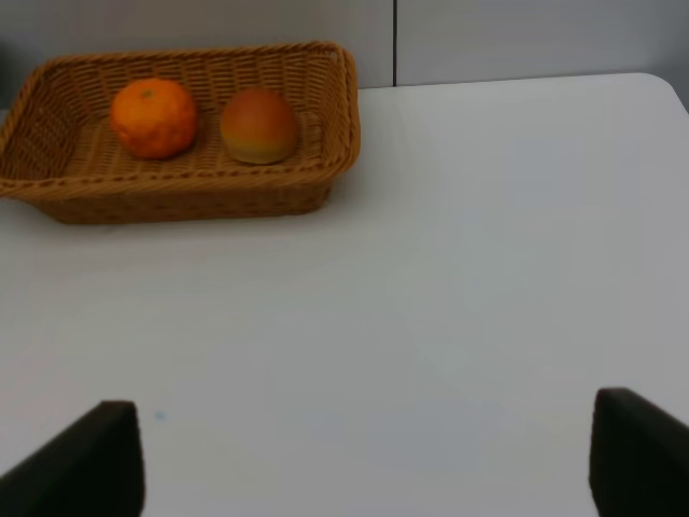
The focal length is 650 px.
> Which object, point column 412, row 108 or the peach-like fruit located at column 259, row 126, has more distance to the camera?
point column 412, row 108
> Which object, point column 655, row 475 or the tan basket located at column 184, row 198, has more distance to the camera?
the tan basket located at column 184, row 198
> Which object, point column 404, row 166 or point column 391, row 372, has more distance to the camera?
point column 404, row 166
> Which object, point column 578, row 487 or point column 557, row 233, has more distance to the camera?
point column 557, row 233
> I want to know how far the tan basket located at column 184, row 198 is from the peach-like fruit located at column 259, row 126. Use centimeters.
around 8.9 cm
